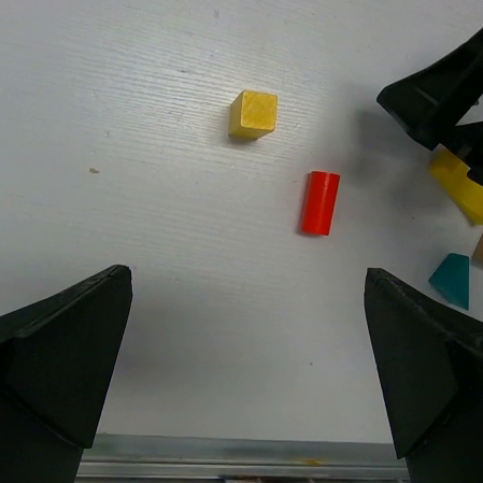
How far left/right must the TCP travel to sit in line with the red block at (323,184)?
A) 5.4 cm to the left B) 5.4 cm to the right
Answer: B
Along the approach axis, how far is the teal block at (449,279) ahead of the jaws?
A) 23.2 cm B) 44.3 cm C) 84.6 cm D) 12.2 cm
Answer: D
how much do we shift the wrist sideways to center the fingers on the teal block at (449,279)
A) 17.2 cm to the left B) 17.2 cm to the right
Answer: B
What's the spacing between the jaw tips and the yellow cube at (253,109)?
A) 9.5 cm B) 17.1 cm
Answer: B
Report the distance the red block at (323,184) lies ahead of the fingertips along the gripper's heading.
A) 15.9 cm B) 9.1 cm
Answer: A
